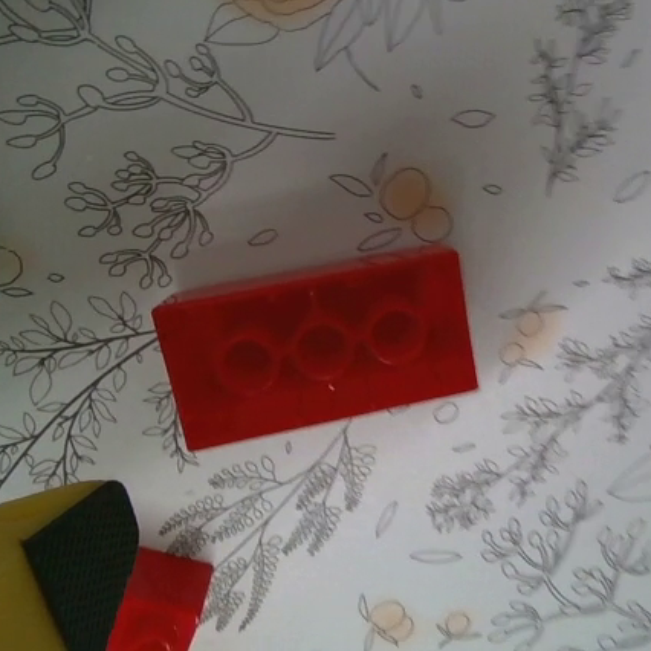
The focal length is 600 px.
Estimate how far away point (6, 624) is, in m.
0.07
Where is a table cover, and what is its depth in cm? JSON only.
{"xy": [604, 104], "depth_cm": 14.7}
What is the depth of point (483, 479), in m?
0.16
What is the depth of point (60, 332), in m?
0.14
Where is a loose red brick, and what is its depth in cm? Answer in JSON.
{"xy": [317, 344], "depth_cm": 12.6}
